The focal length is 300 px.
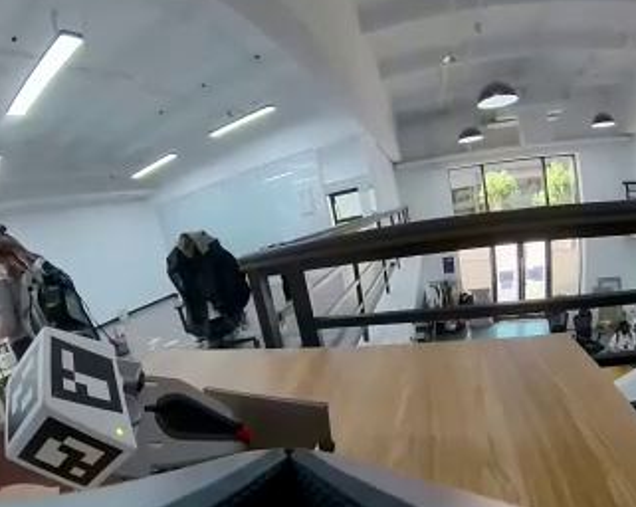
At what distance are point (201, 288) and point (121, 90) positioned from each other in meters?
2.853

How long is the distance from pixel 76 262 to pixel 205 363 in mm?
4913

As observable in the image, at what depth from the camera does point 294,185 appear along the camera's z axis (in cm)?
449.0

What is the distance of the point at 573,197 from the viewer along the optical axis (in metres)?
4.488

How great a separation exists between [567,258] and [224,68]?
260.28 inches

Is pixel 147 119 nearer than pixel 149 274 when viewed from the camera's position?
Yes

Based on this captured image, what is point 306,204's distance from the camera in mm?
4476

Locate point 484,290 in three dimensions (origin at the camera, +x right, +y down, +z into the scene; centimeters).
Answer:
(348.3, 66.0, 586.4)

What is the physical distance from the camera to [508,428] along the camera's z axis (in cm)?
28.6

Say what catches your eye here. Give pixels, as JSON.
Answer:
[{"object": "holder", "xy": [266, 420]}]

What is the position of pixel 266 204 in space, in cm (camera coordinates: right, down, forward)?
(-77.7, -75.2, 460.7)

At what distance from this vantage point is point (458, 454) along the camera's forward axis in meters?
0.267

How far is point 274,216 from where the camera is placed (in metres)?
4.592

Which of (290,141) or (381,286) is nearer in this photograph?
(381,286)

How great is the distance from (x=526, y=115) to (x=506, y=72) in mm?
806

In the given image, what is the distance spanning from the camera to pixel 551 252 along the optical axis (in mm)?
5224

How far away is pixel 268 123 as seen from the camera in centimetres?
445.7

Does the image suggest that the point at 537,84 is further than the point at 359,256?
Yes
